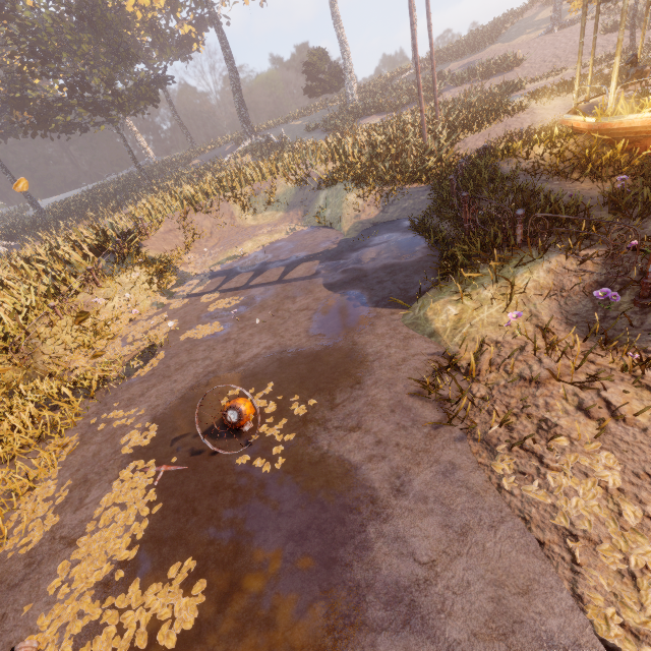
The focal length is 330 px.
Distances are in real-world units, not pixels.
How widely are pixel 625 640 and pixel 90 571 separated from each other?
5.22m

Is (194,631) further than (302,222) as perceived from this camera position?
No

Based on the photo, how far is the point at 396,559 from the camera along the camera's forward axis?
10.2 feet

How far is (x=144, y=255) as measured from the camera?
13039 millimetres

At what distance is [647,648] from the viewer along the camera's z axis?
2.22 m

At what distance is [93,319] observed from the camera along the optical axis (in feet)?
33.7

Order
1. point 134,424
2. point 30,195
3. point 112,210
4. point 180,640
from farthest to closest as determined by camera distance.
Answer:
point 30,195, point 112,210, point 134,424, point 180,640

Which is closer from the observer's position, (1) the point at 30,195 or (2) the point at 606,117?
(2) the point at 606,117

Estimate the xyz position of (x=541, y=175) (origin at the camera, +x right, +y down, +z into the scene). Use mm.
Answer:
(5344, -3709, 8047)

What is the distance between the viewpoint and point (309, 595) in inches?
121

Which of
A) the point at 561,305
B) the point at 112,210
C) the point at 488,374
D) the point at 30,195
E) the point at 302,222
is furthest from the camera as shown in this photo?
the point at 30,195

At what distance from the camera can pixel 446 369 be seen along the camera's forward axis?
15.8ft

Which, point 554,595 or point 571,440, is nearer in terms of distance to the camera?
point 554,595

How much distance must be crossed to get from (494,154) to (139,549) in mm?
12570

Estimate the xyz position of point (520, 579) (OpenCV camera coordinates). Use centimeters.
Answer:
(165, 215, 275)

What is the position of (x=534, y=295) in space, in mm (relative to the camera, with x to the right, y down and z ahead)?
(3409, -489, 5309)

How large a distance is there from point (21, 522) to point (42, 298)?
883 cm

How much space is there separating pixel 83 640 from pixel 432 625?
3470mm

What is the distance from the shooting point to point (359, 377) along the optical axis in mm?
5383

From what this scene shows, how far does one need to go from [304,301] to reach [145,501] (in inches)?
208

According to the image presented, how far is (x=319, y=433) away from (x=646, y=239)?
5.61 meters

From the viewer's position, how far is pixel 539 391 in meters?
3.97

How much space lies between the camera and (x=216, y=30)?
3544 cm
